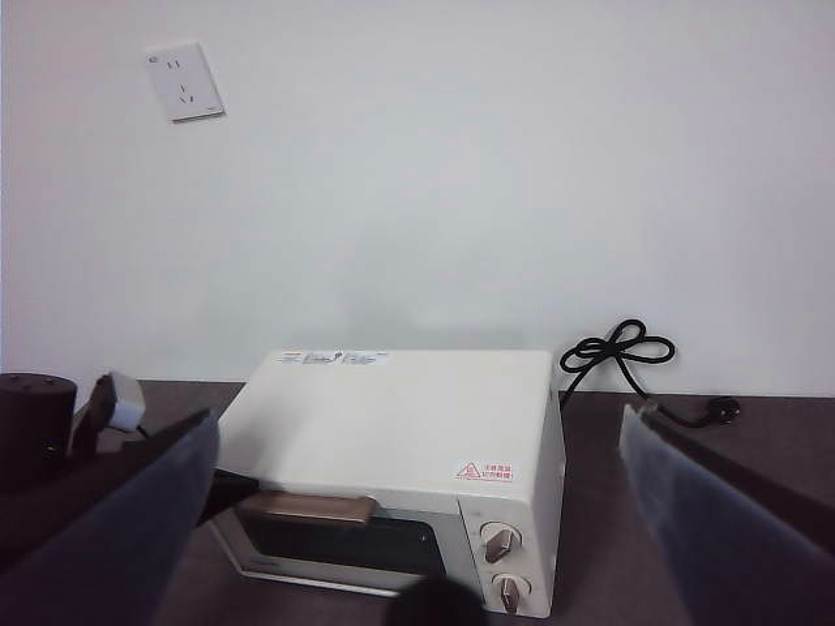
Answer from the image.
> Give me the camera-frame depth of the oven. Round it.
~55 cm
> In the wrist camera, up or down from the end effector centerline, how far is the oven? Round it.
down: 25 cm
